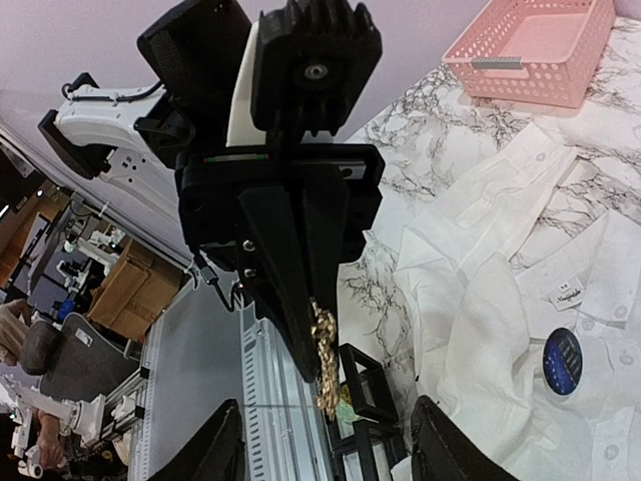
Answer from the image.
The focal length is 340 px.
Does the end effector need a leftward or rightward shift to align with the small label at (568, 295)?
right

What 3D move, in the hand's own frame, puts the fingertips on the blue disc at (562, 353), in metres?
right by 0.150, down by 0.049, forward by 0.061

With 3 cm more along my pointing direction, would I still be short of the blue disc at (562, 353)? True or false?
True.

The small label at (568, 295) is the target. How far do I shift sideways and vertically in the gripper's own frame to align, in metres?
right by 0.215, down by 0.059

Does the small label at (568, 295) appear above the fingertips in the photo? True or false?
True.

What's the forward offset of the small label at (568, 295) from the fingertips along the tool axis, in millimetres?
137

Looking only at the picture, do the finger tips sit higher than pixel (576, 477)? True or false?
True.

